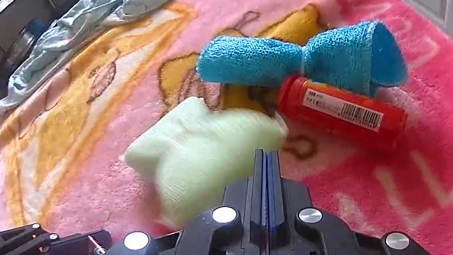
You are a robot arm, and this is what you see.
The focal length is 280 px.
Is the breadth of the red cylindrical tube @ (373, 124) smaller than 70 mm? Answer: yes
